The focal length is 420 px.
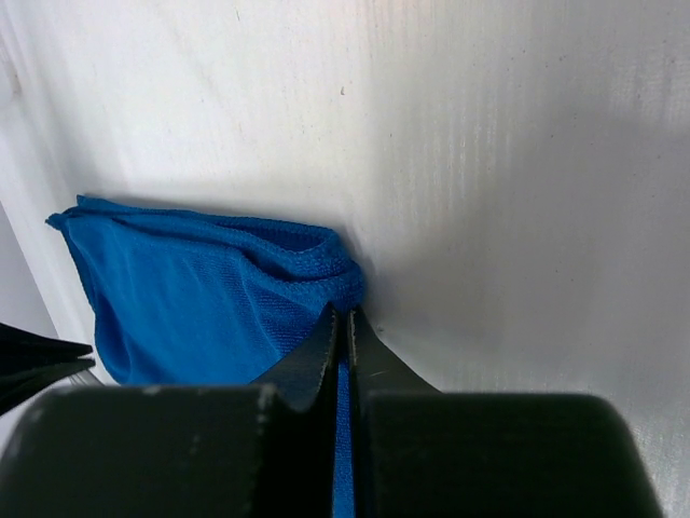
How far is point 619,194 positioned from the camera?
0.275 ft

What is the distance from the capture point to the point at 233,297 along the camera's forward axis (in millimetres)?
183

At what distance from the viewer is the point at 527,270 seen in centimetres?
10.3

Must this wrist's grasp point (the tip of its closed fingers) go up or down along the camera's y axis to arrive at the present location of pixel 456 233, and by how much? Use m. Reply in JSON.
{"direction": "up", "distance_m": 0.023}

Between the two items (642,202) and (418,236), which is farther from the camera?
(418,236)

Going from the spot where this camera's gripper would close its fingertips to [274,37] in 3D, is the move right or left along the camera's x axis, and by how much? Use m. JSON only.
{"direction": "left", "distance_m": 0.022}

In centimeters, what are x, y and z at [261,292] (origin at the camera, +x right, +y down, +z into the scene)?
(-3.4, 1.4, 16.3)

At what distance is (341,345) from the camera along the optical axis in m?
0.103

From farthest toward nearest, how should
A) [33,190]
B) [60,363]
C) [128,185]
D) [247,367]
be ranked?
1. [33,190]
2. [60,363]
3. [128,185]
4. [247,367]

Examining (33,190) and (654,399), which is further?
(33,190)

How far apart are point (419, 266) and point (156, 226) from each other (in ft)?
0.496

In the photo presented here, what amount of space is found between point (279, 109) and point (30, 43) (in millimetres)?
260

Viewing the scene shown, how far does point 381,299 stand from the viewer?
141 millimetres

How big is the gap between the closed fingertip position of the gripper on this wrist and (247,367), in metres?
0.080

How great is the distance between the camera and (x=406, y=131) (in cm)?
11.2

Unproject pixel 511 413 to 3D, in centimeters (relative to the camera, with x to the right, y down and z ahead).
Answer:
(1.3, 1.3, 3.3)

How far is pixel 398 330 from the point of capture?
5.53 inches

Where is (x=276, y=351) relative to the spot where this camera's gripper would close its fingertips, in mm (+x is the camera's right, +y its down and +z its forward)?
(-29, 22, 24)

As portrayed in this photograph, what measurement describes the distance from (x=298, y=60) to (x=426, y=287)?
0.079 metres

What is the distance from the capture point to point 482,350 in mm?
121

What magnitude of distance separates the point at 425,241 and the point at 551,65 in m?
0.053

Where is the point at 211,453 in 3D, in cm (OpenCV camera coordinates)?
(-1.0, 1.5, 3.1)

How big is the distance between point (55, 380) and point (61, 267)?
21.0 centimetres

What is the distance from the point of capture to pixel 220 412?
3.3 cm

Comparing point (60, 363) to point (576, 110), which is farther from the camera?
point (60, 363)

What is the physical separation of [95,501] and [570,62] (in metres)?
0.098

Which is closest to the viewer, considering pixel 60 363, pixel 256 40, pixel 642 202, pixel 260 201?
pixel 642 202
